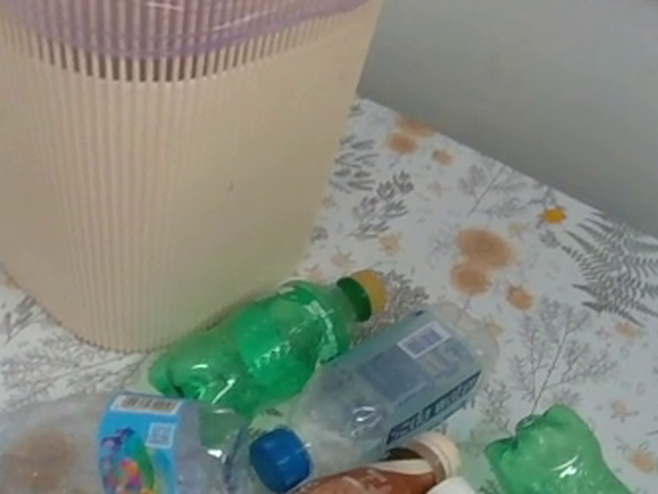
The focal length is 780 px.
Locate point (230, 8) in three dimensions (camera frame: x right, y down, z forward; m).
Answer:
(-0.041, -0.099, 0.331)

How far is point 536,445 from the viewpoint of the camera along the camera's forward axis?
413mm

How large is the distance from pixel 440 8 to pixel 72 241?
0.541 m

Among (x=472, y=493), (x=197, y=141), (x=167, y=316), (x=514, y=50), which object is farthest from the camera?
(x=514, y=50)

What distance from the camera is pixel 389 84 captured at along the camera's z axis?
904 mm

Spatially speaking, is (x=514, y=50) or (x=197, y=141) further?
(x=514, y=50)

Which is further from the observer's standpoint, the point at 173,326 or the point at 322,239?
the point at 322,239

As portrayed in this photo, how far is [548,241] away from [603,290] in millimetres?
62

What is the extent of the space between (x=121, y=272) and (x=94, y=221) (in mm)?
38

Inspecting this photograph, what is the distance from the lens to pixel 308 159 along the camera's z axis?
0.459m

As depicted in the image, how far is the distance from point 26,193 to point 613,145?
0.597 m

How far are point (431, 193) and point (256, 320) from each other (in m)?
0.266

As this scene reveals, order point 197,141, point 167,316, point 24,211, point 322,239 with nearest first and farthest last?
point 197,141 → point 24,211 → point 167,316 → point 322,239

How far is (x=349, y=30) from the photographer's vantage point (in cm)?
40.9

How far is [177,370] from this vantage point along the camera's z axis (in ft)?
1.380

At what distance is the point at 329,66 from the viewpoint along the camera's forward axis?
0.413 meters

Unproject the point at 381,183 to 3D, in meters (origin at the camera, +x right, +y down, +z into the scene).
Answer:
(0.044, -0.052, 0.662)

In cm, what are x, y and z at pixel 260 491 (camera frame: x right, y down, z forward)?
(-3.6, 13.0, 40.6)

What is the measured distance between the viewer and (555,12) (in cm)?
76.8

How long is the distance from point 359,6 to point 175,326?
214mm

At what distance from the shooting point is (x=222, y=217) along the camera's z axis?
1.403 feet

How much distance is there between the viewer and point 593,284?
61.1 centimetres

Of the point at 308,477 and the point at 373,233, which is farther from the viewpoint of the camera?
the point at 373,233
